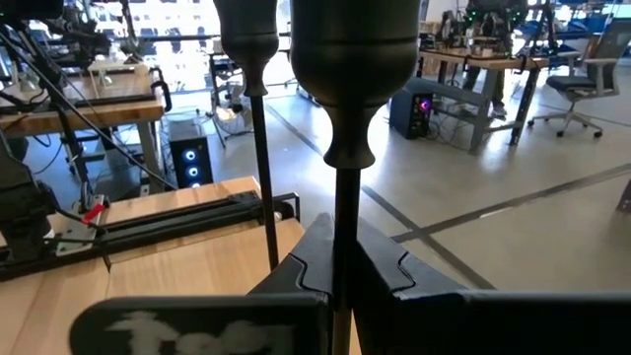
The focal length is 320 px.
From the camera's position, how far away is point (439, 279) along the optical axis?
6.3 cm

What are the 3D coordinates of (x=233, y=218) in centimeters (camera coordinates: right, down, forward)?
(-15.9, 8.4, 62.3)

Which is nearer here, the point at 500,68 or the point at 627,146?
the point at 500,68

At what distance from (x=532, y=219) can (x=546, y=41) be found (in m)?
2.107

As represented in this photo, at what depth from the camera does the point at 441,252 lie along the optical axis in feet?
5.960

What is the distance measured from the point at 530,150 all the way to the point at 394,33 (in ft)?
12.250

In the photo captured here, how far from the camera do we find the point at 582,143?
10.670 ft

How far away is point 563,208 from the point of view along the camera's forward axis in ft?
7.256

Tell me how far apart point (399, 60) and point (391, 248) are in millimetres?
43

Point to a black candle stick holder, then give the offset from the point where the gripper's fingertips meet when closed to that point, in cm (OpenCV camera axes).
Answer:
(343,68), offset (-0.5, -4.1, -4.2)

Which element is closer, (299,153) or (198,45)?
(299,153)

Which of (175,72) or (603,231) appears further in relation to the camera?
(175,72)

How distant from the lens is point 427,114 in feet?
11.344

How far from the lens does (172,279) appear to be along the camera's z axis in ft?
0.967

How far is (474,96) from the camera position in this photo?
3117mm

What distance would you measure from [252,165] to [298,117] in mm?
1527

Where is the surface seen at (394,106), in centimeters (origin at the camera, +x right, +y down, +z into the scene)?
(90.8, -77.1, 363.5)

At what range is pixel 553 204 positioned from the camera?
2253mm
